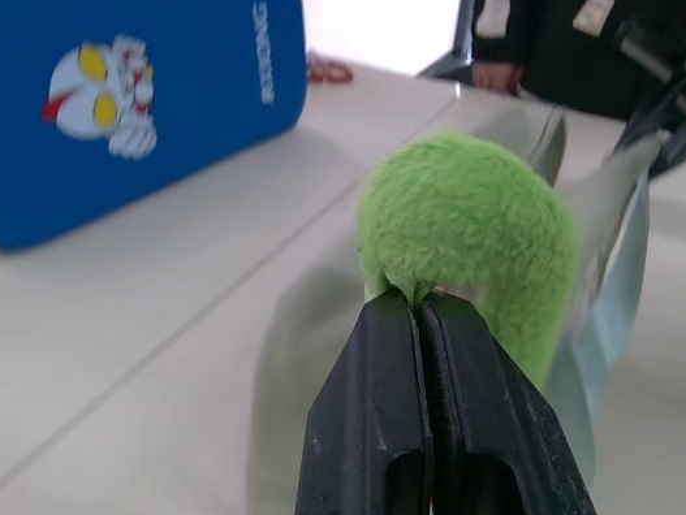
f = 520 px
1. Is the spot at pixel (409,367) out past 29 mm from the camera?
Yes.
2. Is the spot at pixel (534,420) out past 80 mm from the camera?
No.
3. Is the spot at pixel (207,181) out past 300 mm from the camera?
Yes.
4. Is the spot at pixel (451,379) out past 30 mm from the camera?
Yes.
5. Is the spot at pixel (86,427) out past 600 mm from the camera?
No.
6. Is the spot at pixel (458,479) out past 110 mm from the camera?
No.
